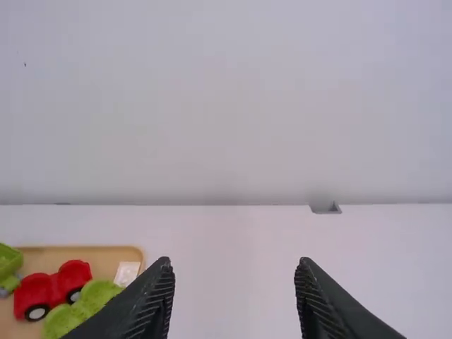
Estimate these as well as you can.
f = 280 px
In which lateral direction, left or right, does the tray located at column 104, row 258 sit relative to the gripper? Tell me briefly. Should be left.
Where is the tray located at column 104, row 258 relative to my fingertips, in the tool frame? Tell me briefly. Go 8.5 inches left, 10.2 inches down and 11.0 inches forward.
